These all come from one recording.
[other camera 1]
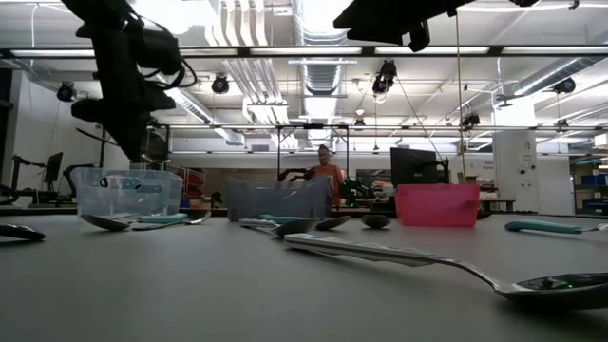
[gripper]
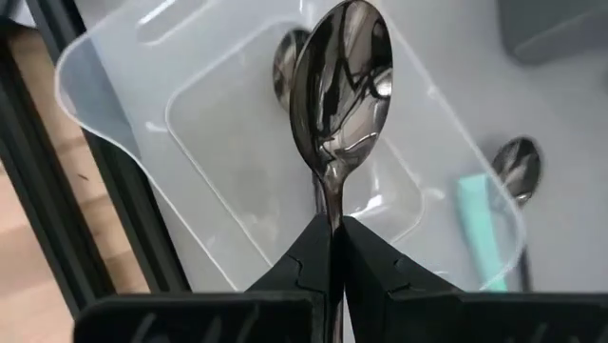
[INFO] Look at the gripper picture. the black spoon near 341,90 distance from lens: 89 mm
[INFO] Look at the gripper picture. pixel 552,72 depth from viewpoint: 213 mm
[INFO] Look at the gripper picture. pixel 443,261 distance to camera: 221 mm
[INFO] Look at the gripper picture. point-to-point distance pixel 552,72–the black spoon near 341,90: 209 mm
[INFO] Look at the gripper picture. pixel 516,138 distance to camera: 199 mm
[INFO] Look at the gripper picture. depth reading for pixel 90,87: 199 mm
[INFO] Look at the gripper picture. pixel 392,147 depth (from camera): 214 mm
